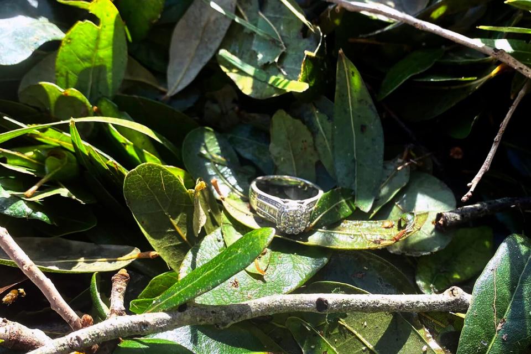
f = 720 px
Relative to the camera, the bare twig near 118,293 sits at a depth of 7 inches.
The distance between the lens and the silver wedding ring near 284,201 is 8 inches.
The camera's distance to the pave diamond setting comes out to 8 inches.
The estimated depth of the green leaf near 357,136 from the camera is 8 inches.
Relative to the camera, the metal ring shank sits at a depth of 8 inches.
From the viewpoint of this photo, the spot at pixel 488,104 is 9 inches away.
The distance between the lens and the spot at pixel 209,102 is 9 inches.
